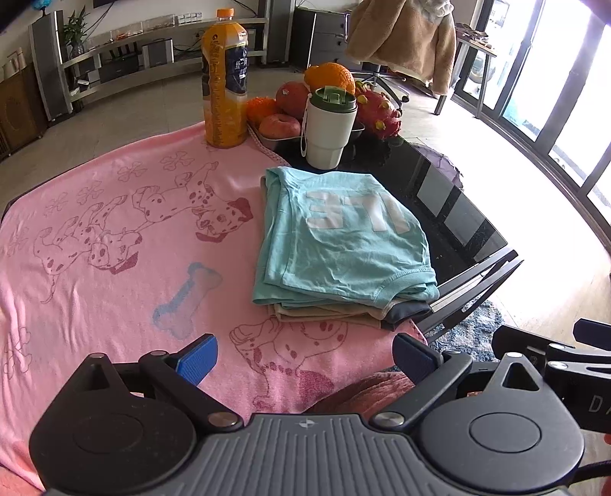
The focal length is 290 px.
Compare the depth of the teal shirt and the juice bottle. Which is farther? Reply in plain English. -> Of the teal shirt and the juice bottle, the one with the larger depth is the juice bottle.
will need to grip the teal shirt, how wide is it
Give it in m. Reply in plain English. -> Measured across, the teal shirt comes to 0.232 meters.
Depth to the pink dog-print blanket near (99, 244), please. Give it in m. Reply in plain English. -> From where the picture was taken, the pink dog-print blanket is about 0.371 meters away.
